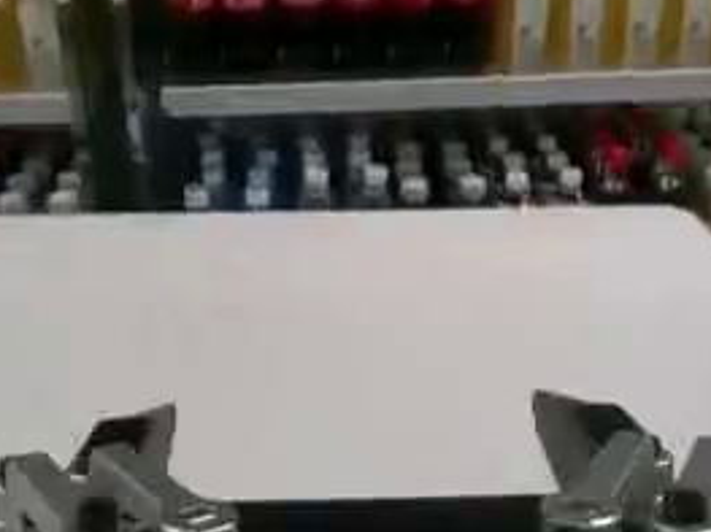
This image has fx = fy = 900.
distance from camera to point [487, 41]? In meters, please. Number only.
1.162

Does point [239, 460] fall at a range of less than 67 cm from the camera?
yes

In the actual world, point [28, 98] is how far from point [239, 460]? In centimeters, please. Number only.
81.9

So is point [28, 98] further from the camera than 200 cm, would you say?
no

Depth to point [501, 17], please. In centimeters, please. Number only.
113.9

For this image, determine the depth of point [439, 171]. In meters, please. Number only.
1.284

